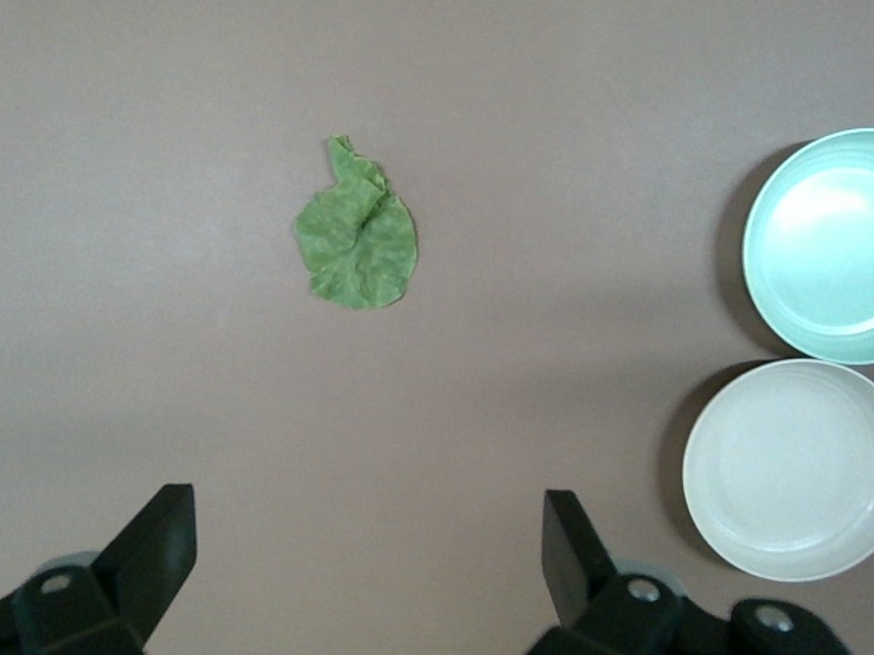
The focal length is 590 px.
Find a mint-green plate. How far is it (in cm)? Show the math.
Position in the image: (818, 231)
Endpoints: (816, 141), (816, 356)
Apparent span = 356 - 141 = 215 px
Actual span ≈ 18.2 cm
Depth = focal length * actual span / apparent span = 590 * 18.2 / 215 = 49.9 cm
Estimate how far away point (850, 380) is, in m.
0.510
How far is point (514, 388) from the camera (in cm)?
53.0
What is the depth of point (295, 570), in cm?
54.3
